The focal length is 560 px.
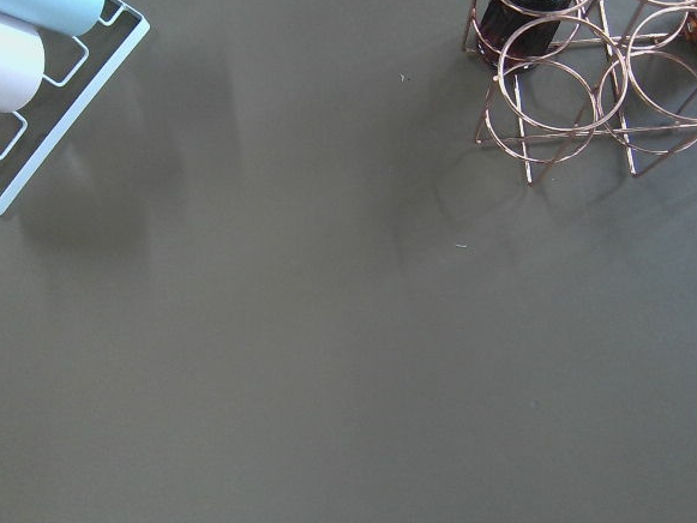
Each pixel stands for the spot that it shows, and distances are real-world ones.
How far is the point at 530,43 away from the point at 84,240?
0.415 meters

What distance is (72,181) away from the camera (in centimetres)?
51.0

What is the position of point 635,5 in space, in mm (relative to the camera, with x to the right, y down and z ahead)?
(264, -236, 505)

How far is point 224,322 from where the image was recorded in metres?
0.476

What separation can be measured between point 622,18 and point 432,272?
295mm

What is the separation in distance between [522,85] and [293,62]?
20.9cm

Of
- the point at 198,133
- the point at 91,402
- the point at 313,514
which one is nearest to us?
the point at 313,514

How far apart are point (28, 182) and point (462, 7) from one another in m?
0.429

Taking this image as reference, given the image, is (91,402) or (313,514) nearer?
(313,514)

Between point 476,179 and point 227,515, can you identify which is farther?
point 476,179

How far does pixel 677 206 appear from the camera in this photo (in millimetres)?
466

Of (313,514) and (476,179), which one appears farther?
(476,179)

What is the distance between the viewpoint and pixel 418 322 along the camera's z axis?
46.5 centimetres

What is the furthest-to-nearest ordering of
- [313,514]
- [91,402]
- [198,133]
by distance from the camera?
[198,133]
[91,402]
[313,514]

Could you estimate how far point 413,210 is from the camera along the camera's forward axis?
1.582 feet

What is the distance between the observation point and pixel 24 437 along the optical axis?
471 millimetres

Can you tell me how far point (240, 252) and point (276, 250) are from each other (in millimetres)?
31

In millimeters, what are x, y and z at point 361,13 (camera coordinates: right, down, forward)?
(12, -232, 520)

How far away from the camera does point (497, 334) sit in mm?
458

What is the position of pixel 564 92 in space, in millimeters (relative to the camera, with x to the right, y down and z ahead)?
(192, -150, 492)

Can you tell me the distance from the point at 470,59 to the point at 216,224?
0.897ft

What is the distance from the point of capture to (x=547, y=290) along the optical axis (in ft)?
1.514

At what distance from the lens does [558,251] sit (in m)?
0.467
